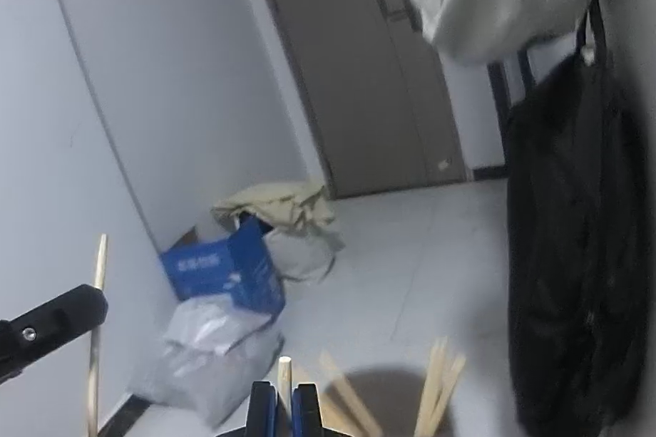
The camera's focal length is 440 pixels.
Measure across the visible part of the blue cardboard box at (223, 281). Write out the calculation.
Real span: about 32.8 cm
Opposite edges: (180, 298), (272, 263)
Span in pixels = sqrt((272 - 180)^2 + (298 - 263)^2) = 98 px
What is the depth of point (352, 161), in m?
2.366
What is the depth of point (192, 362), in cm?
120.3
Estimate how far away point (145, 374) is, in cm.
123.4
